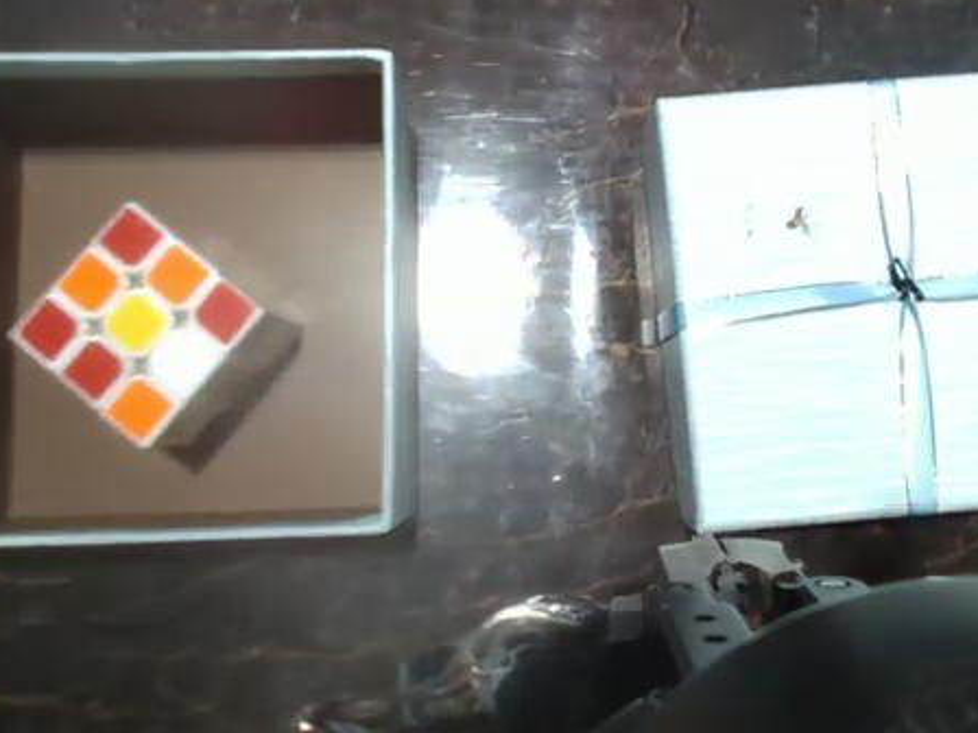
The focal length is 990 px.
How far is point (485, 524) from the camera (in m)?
0.358
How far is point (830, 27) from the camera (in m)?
0.381
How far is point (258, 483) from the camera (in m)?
0.354
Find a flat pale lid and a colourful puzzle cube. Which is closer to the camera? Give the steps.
Flat pale lid: pixel (885, 295), depth ≈ 33.8 cm
Colourful puzzle cube: pixel (140, 323), depth ≈ 30.3 cm
Comparison: 30.3 < 33.8
Answer: colourful puzzle cube
